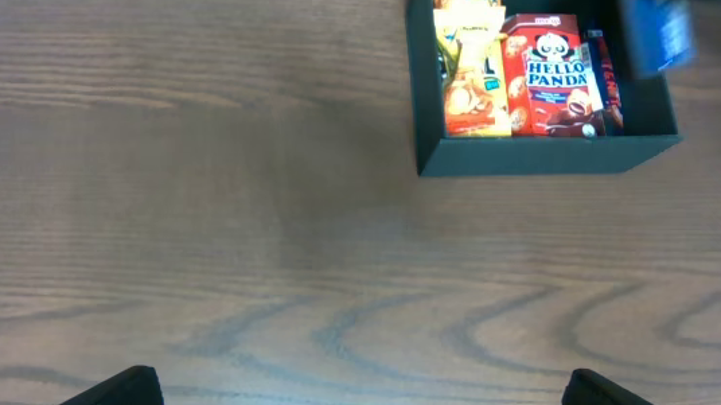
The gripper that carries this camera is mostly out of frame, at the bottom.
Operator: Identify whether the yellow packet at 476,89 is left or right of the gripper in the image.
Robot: Confirmed: right.
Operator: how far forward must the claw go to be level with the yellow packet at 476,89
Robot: Approx. 32.4 cm.
